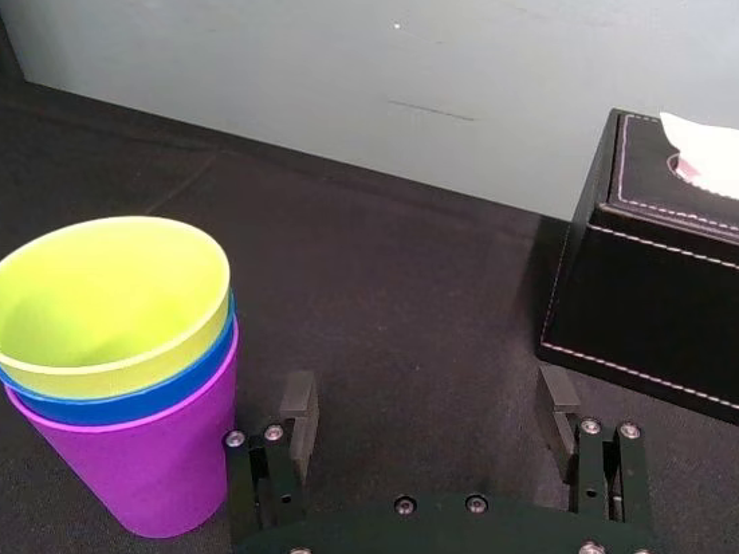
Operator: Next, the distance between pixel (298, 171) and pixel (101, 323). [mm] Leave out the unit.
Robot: 250
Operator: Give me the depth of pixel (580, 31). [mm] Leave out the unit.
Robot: 528
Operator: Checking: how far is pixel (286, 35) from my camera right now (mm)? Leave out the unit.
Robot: 663
